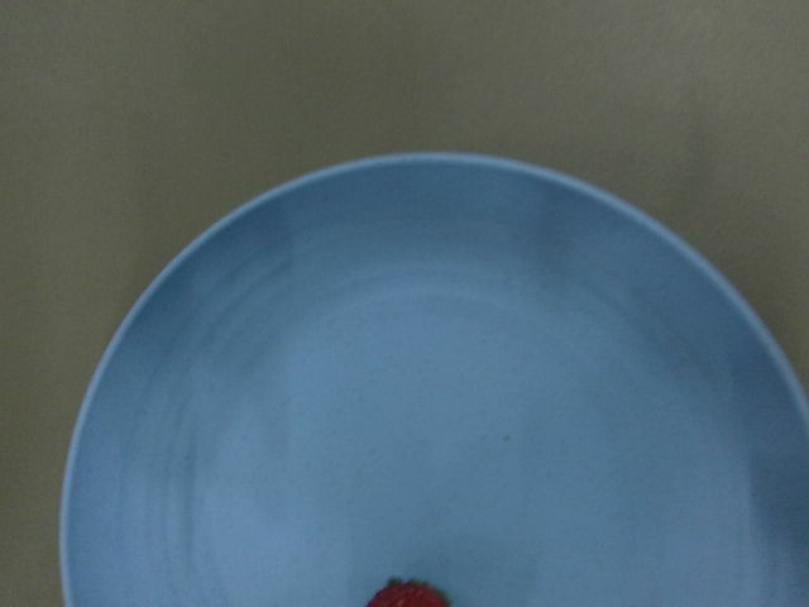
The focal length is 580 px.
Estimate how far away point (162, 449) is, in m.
0.192
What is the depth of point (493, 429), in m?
0.186
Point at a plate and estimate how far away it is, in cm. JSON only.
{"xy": [448, 369], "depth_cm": 18.9}
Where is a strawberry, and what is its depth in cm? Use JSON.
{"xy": [400, 588], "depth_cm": 18.7}
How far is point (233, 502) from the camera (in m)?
0.198
